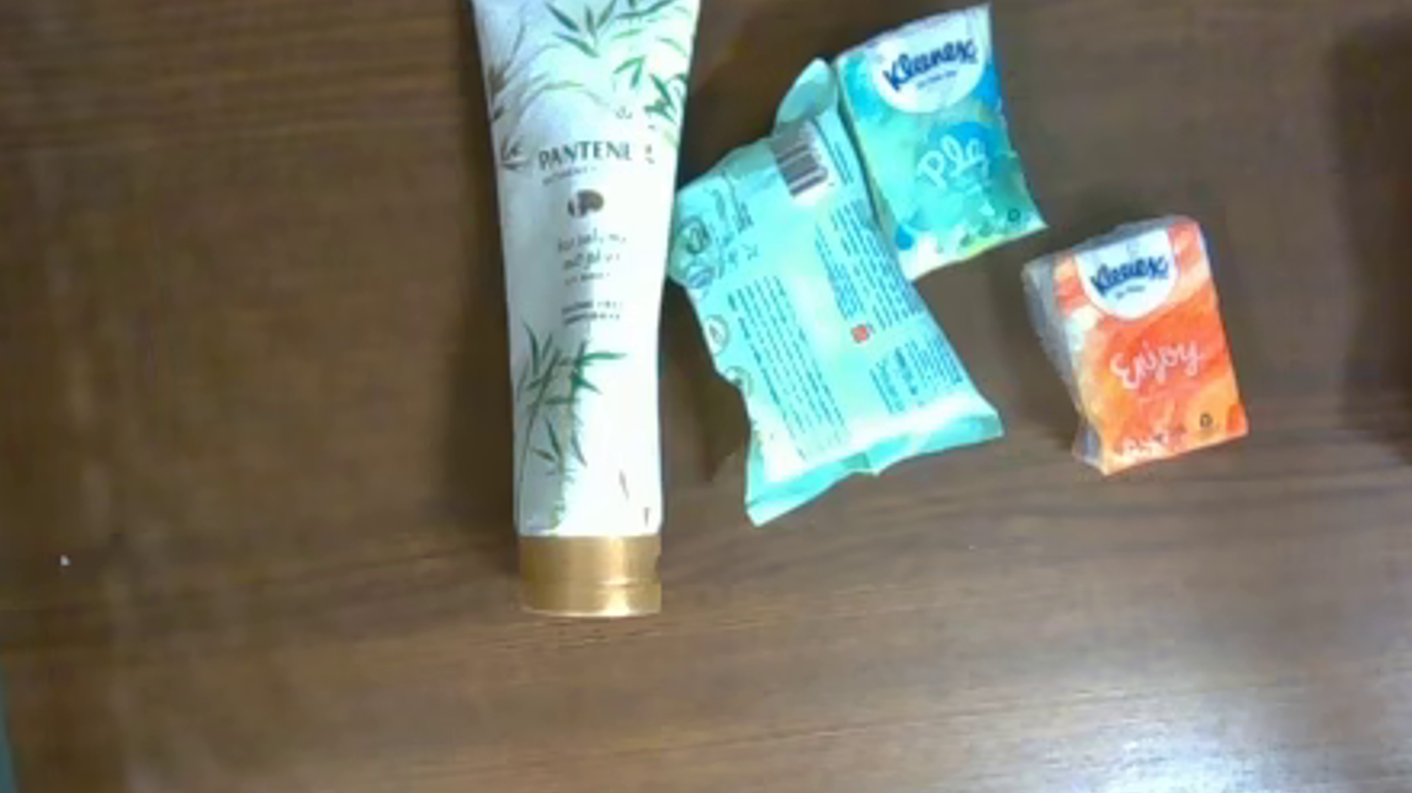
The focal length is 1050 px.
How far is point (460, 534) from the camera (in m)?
0.376
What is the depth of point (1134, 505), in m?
0.376
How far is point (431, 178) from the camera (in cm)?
35.7
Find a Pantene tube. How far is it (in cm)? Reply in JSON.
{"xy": [582, 27], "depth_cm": 32.7}
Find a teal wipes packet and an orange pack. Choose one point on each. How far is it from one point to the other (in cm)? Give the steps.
Teal wipes packet: at (832, 351), depth ≈ 32.7 cm
Orange pack: at (1124, 306), depth ≈ 33.6 cm
Offset in the image plane ≈ 9.9 cm
Depth offset = 33.6 − 32.7 = 0.9 cm
Straight-line distance = √(offset in the image plane² + depth offset²) = √(9.9² + 0.9²) = 9.9 cm
